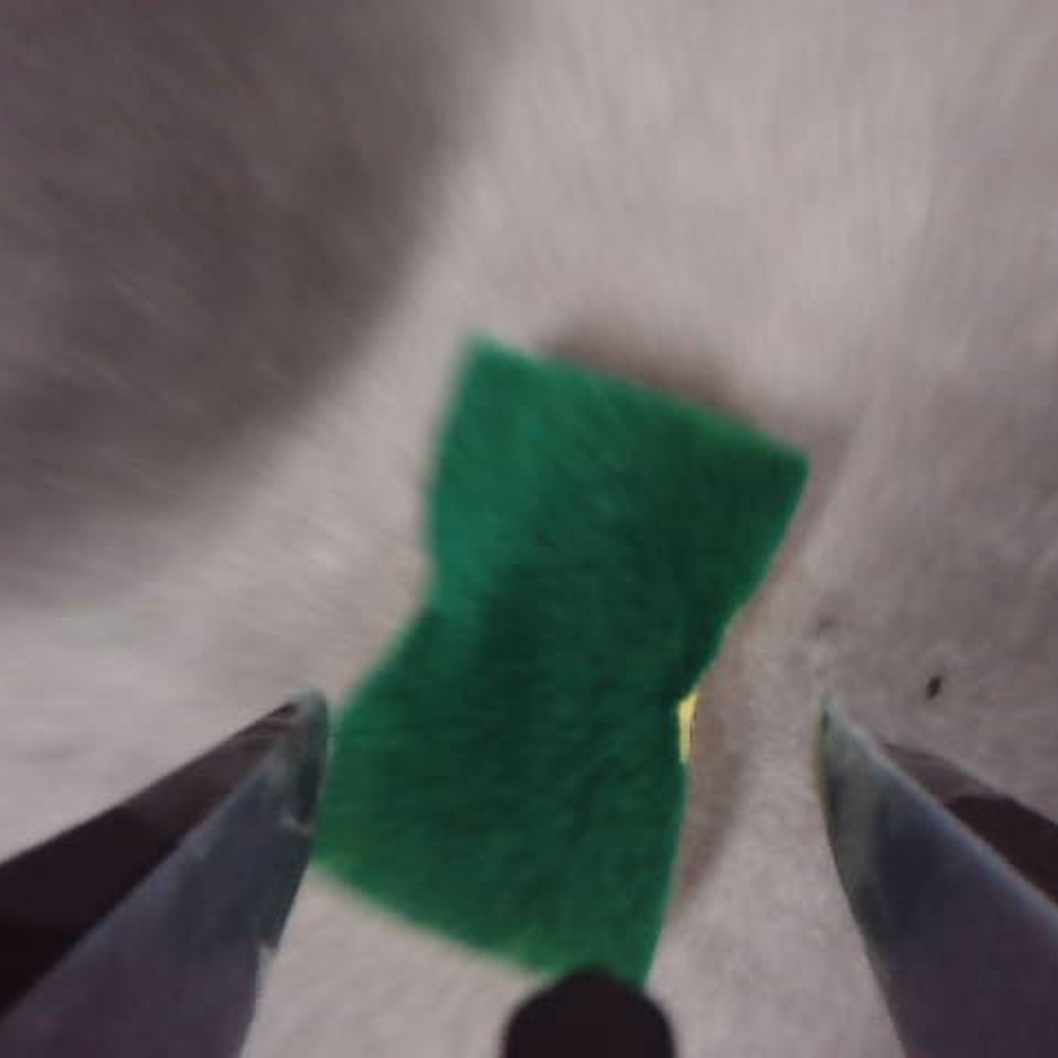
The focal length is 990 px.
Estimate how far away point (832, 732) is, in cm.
13.1
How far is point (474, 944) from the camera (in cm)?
16.7
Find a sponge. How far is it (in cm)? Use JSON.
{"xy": [503, 792], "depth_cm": 17.1}
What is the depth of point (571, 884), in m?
0.17
